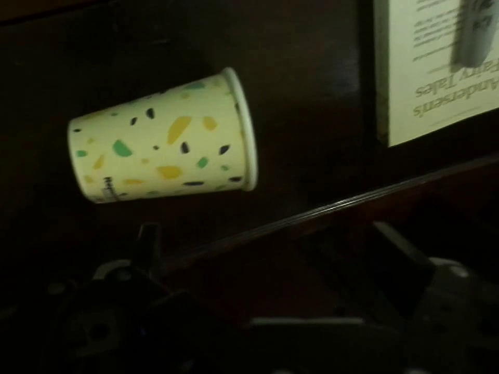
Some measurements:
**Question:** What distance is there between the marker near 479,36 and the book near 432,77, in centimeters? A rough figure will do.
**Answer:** Approximately 4 cm.

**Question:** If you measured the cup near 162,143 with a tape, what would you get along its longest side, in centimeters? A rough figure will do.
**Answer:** Approximately 11 cm.

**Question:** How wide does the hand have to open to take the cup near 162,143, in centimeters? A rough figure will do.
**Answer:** Approximately 6 cm.

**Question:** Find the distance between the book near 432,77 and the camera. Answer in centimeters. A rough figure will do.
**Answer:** Approximately 31 cm.

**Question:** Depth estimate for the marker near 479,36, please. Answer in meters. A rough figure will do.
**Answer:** Approximately 0.29 m.

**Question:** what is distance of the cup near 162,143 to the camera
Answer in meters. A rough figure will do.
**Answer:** Approximately 0.22 m.

